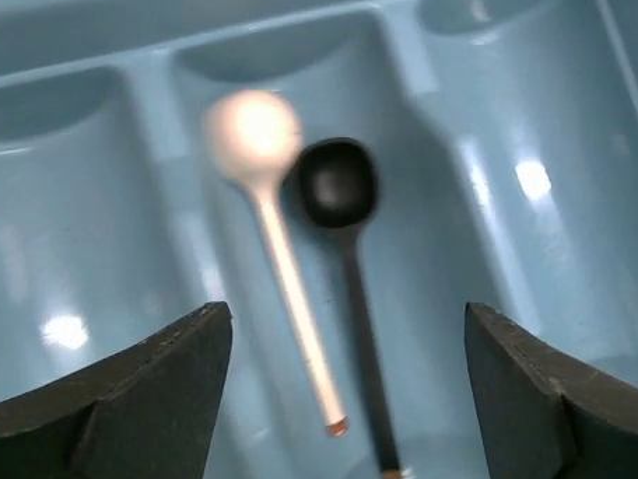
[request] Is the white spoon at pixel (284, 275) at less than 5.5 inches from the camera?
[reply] No
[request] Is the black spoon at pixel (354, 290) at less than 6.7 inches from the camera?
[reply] No
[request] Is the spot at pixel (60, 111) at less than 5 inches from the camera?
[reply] No
